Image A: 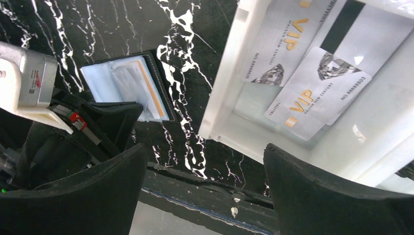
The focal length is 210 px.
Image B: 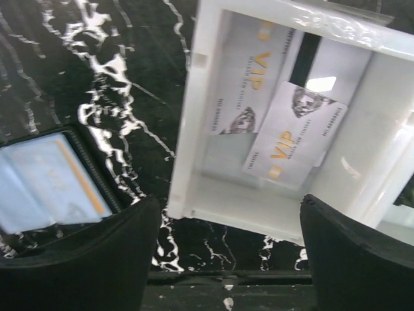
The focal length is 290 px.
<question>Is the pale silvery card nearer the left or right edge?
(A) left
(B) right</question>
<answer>B</answer>
